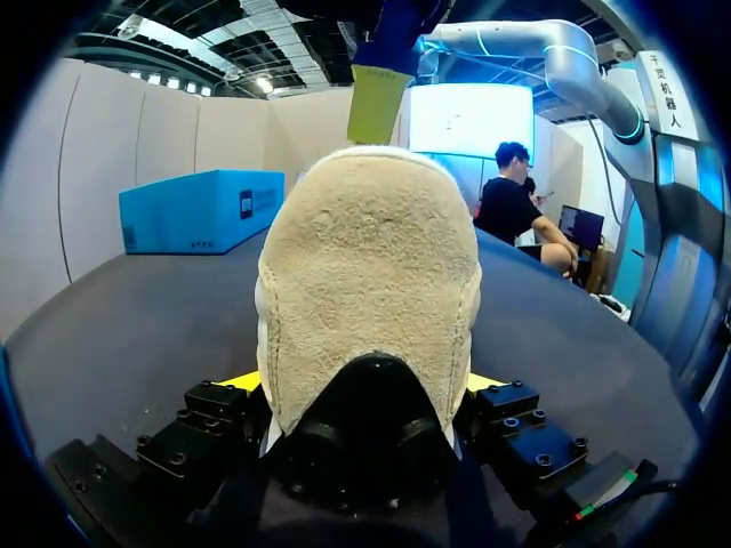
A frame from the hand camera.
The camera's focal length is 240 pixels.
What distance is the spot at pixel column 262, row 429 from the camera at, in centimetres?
7.3 centimetres

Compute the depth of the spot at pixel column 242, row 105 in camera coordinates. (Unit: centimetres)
186.6 centimetres

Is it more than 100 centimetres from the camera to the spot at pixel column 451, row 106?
yes

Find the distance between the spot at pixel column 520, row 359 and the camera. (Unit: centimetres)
16.2 centimetres

